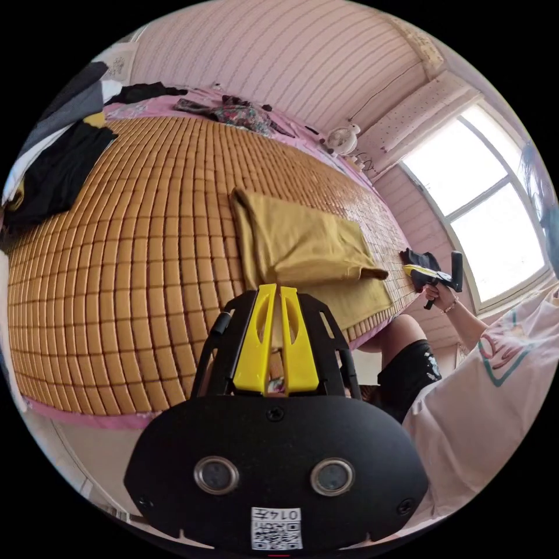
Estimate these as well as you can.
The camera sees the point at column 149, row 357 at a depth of 152 millimetres.
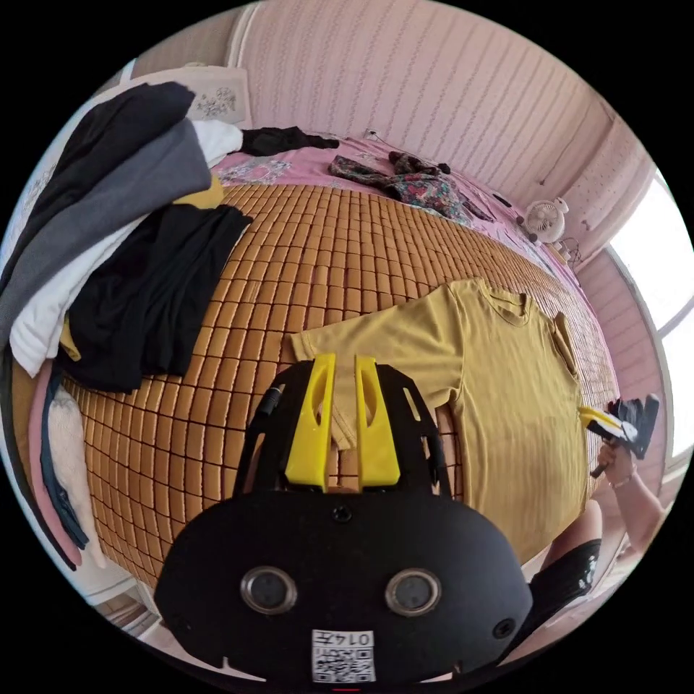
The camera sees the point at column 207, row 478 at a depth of 163 millimetres.
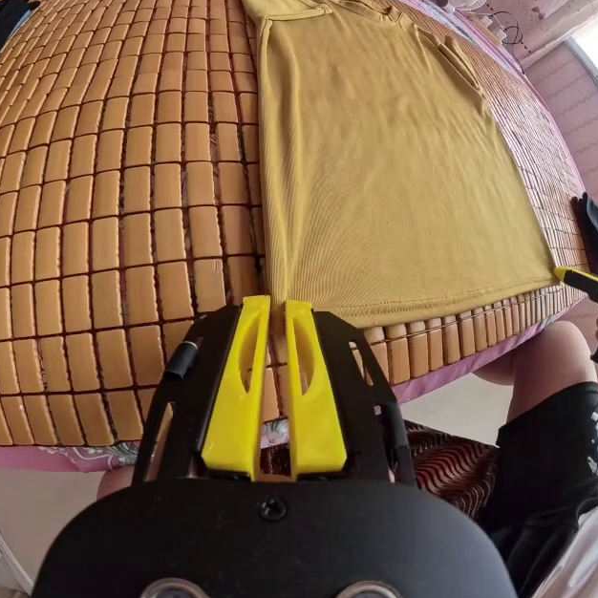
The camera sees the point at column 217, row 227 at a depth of 188 millimetres.
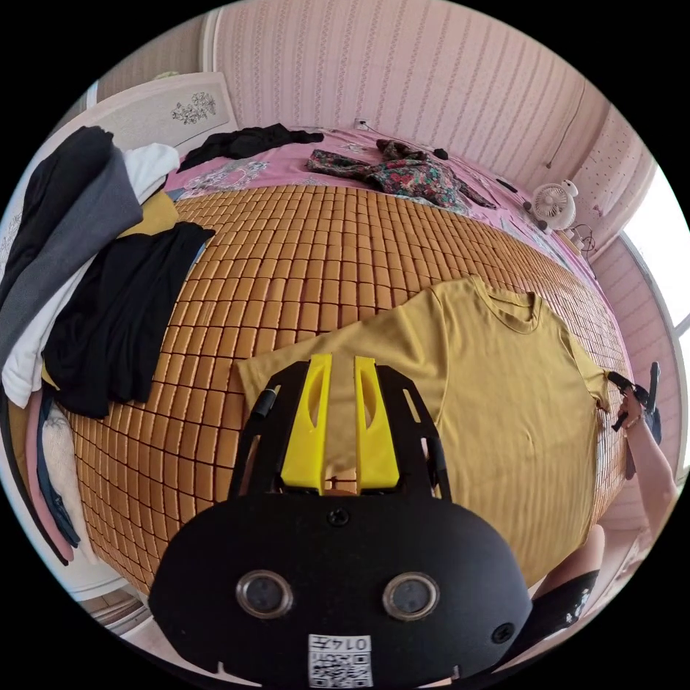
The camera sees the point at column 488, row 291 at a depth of 327 millimetres.
